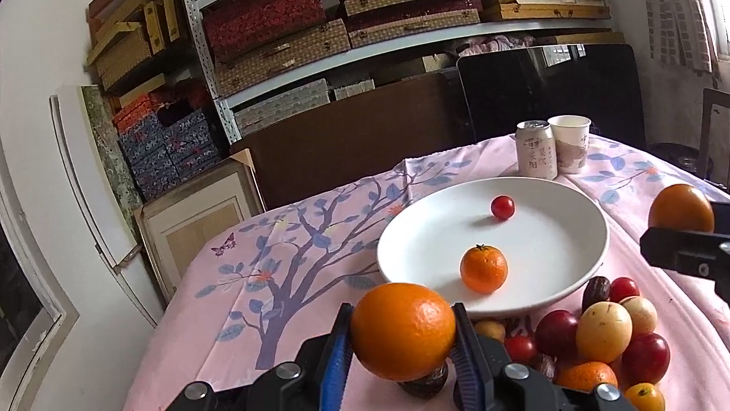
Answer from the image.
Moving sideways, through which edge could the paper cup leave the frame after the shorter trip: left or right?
right
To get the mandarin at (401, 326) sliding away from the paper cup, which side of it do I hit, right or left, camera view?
right
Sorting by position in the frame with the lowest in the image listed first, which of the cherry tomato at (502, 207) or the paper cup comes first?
the cherry tomato
